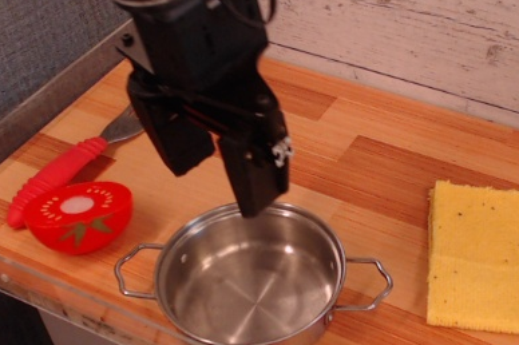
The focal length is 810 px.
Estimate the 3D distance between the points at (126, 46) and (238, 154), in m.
0.085
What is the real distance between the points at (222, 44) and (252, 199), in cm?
6.8
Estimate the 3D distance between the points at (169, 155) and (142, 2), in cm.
10.3
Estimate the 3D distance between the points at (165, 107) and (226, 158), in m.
0.057
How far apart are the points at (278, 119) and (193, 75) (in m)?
0.040
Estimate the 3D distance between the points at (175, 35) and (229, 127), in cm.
4.3
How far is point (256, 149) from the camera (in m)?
0.341
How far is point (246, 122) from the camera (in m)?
0.333
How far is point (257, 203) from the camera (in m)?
0.361
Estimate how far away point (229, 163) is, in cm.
34.7
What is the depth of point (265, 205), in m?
0.373
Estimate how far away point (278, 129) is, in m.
0.338
